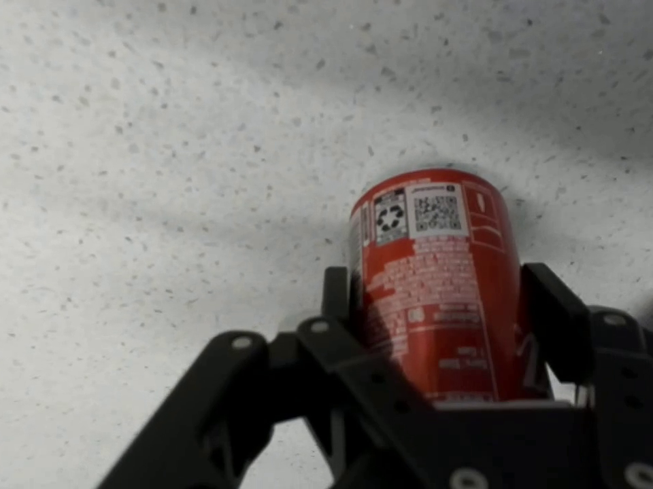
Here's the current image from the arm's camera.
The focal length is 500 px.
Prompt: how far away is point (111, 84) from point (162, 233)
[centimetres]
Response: 6.2

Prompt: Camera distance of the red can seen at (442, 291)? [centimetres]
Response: 13.9

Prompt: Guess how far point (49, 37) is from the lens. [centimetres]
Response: 14.7

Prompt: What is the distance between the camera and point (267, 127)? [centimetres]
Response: 16.6

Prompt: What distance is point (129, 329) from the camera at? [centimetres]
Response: 23.9

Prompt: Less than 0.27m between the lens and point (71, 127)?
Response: Yes

